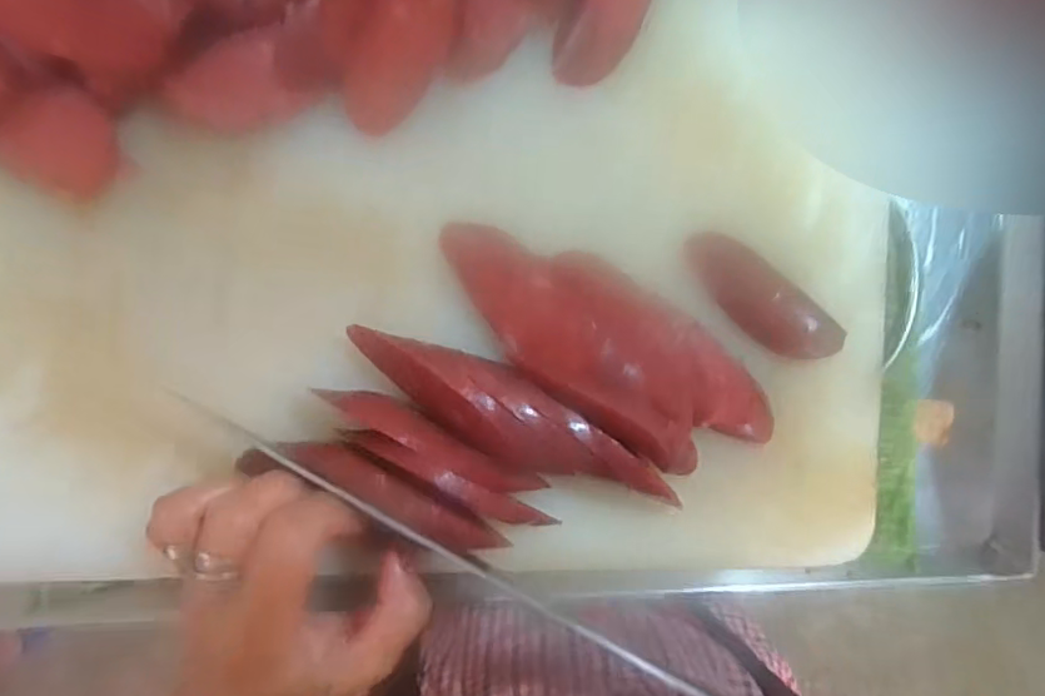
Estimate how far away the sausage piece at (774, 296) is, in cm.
33.5
